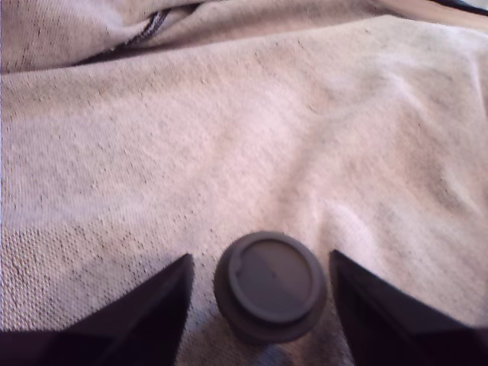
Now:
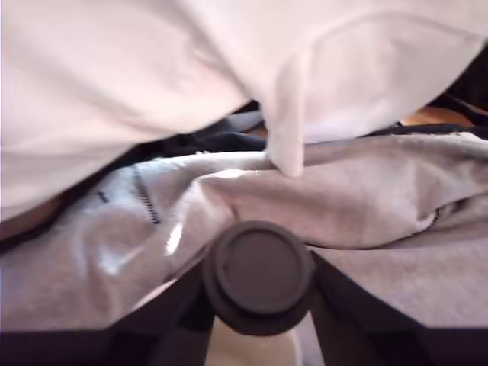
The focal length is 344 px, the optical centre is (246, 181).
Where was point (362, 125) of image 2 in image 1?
out of view
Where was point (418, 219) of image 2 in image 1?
[122, 25]
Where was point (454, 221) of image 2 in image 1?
[177, 30]
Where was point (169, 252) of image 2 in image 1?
out of view
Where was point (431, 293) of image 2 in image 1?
[131, 112]
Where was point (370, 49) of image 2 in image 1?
out of view
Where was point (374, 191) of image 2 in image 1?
out of view
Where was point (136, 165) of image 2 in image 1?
out of view
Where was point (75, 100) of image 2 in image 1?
out of view
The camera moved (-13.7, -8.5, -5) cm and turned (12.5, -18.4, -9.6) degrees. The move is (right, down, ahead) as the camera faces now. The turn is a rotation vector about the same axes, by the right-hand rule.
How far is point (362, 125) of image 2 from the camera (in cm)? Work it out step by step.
In image 1: out of view, so can't triangulate
Depth: about 31.2 cm
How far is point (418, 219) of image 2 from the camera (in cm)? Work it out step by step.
In image 1: (122, 25)
Lens distortion: small
With the camera's turn undone = (122, 25) rotated by (-12.5, 18.4, 9.6) degrees = (260, 106)
Disparity in x = 260 - 418 = -158 px
Pixels from centre = 260 - 246 = 14 px
Depth = (focal length * move right - pixels from centre * move ahead) / disparity = (344 * (-13.7) - 14 * (-5)) / (-158) = (-4712.8 - (-70)) / (-158) = -4642.8 / (-158) = 29.4 cm
